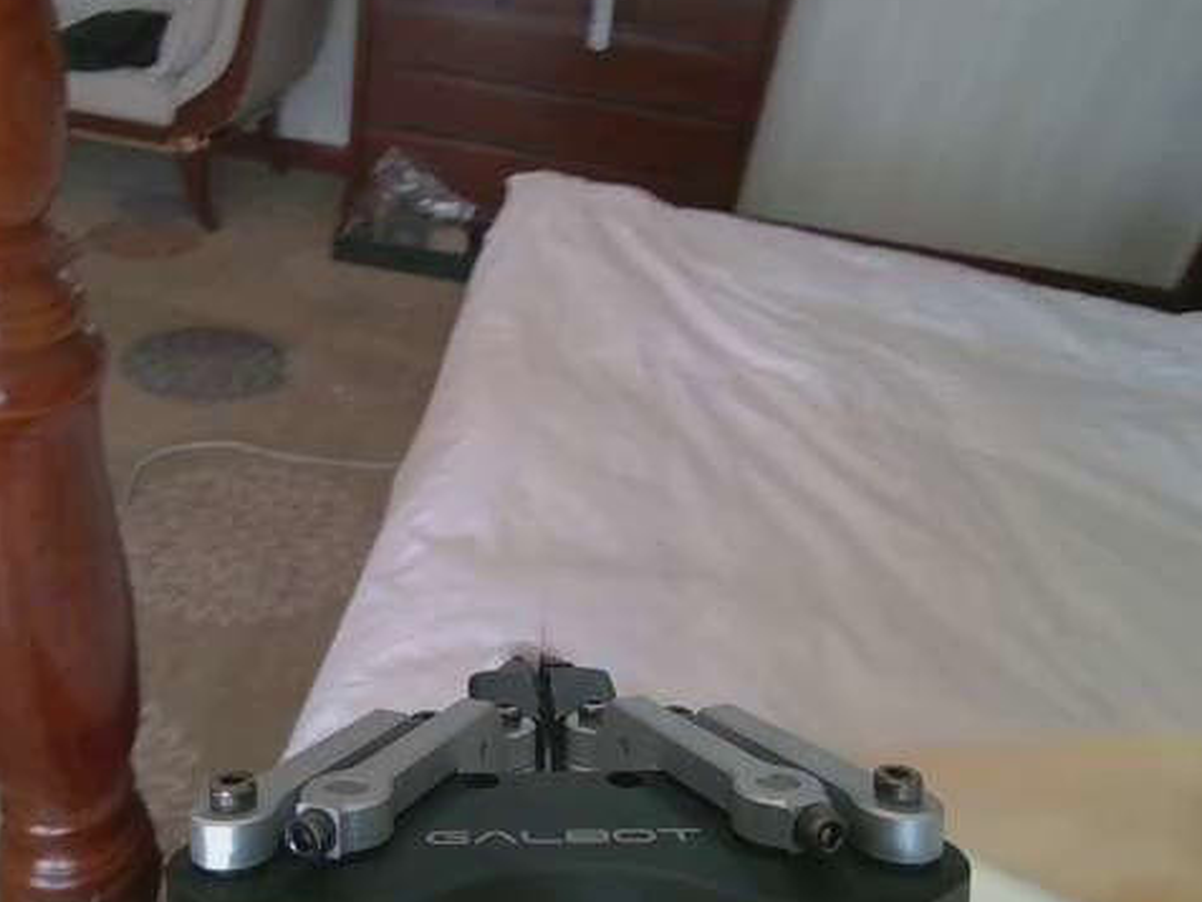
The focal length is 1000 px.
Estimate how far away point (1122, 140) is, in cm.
312.3
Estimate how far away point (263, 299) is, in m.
2.50
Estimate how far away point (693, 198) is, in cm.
289.2
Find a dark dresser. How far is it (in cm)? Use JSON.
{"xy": [483, 79], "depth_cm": 279.9}
